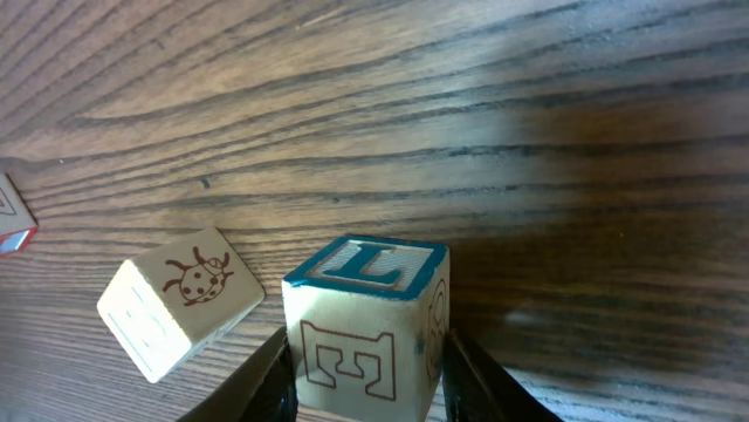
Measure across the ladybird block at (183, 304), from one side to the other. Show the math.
Real size ~ 3.0 cm
Edge pixels: (147, 253), (209, 341)
Apparent size = sqrt((209 - 147)**2 + (341 - 253)**2) = 108 px
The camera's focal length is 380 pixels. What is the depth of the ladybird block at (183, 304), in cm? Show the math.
Distance from the camera = focal length * real size / apparent size = 380 * 3.0 / 108 = 10.6 cm
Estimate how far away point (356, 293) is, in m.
0.07
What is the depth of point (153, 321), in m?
0.10
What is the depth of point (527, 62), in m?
0.08
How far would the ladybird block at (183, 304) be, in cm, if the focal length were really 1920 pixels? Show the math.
Distance from the camera = focal length * real size / apparent size = 1920 * 3.0 / 108 = 53.3 cm
